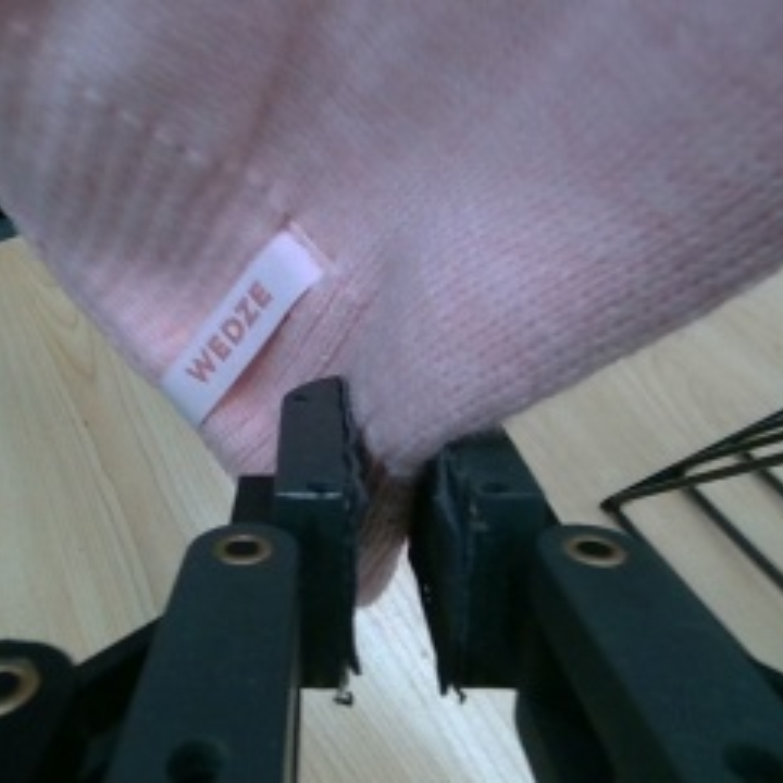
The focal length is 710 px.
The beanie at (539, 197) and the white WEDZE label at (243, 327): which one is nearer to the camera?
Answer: Looks like the beanie.
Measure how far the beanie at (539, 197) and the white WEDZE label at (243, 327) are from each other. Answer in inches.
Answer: Close to 2.7 inches.
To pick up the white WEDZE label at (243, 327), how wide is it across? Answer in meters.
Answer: I'd estimate 0.012 meters.
